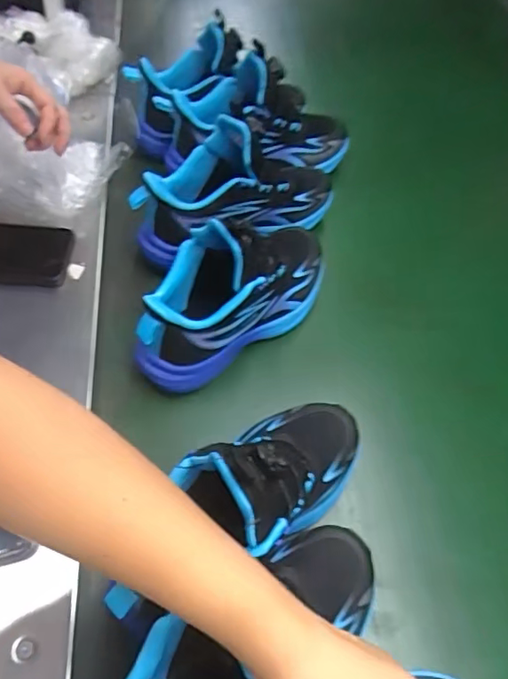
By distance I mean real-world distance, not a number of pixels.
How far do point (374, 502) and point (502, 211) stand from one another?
2.246 feet

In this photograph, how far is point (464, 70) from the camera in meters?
1.247

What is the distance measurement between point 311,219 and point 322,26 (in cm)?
60.6

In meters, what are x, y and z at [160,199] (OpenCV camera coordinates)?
(-0.094, -0.139, 0.548)

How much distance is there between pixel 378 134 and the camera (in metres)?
1.246

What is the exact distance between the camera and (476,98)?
1.306 meters

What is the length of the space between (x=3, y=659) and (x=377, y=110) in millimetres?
1176

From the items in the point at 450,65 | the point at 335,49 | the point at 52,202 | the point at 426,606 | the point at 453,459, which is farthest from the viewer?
the point at 450,65

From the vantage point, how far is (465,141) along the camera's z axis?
4.469ft

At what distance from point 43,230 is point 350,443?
0.407 meters

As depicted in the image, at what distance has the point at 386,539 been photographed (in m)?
0.481

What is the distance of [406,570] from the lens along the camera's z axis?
0.467m

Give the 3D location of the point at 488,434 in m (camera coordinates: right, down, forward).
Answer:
(0.232, 0.095, 0.564)

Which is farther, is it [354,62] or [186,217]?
[354,62]

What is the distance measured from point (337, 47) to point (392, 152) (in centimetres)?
28.3

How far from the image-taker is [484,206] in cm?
98.4

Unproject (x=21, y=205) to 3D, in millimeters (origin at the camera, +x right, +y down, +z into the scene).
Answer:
(-274, -157, 635)

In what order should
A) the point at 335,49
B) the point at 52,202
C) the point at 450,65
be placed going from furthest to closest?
the point at 450,65, the point at 335,49, the point at 52,202

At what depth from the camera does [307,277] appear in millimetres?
595

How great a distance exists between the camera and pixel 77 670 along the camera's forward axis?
37.3cm

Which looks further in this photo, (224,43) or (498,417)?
(224,43)

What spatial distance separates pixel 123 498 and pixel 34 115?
0.494 meters

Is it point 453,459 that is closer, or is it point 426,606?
point 426,606
